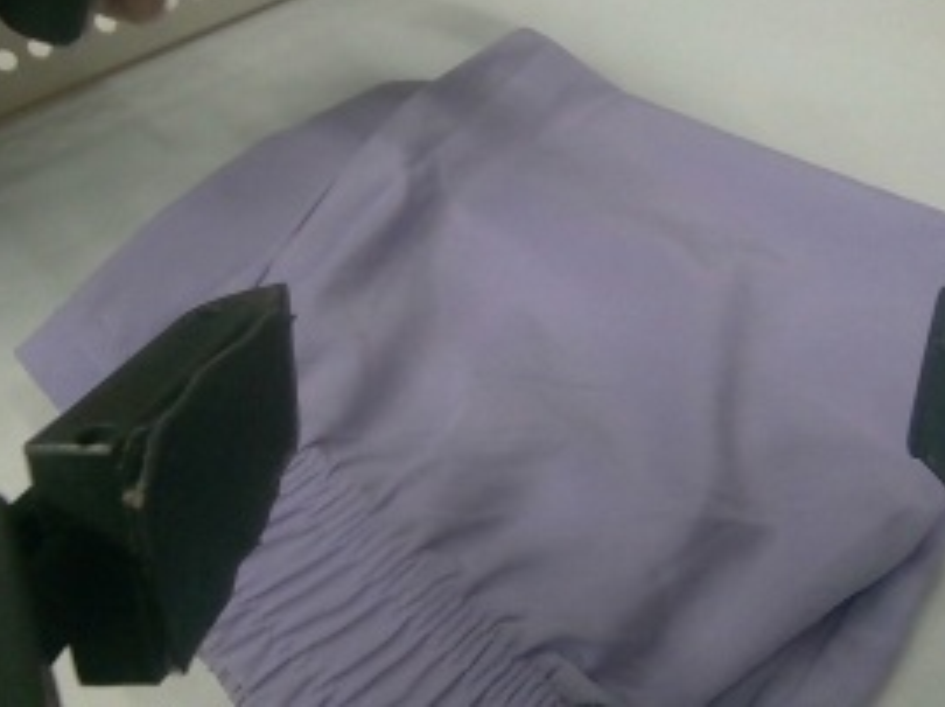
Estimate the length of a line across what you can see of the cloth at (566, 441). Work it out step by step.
Actual size: about 25.0 cm
Edge pixels: (113, 255), (928, 591)
Size in the image = sqrt((928 - 113)^2 + (591 - 255)^2) = 882 px
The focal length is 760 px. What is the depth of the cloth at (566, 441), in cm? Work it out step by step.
Depth = focal length * actual size / size in the image = 760 * 25.0 / 882 = 21.5 cm
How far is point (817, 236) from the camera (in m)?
0.235
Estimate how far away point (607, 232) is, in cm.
24.6
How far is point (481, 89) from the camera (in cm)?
30.0
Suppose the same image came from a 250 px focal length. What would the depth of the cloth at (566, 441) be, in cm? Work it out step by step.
Depth = focal length * actual size / size in the image = 250 * 25.0 / 882 = 7.1 cm
